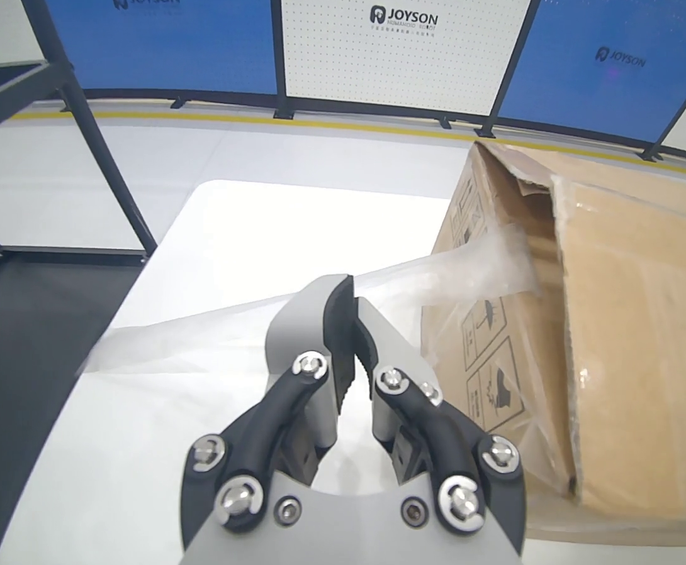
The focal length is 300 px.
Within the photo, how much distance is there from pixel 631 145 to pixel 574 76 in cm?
85.0

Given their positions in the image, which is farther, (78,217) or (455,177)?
(455,177)

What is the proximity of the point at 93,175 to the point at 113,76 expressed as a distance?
95.2 centimetres

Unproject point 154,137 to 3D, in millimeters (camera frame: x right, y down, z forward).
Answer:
(-1127, -869, 1816)

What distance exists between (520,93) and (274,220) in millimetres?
2425

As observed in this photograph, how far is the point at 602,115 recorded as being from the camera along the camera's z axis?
2.089 m

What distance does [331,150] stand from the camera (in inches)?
73.61

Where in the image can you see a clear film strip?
(475,271)

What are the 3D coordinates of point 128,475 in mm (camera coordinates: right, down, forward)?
(-158, 141, 206)

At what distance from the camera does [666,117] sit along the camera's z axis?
79.91 inches

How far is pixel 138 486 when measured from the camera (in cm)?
20.2

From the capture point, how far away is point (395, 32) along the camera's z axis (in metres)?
1.814

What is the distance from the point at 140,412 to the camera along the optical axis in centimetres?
23.6

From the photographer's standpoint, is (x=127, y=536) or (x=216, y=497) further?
(x=127, y=536)

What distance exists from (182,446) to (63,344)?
43.7 centimetres

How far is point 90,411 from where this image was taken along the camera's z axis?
0.767 feet

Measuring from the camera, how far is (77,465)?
207 mm

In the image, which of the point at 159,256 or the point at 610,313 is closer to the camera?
the point at 610,313
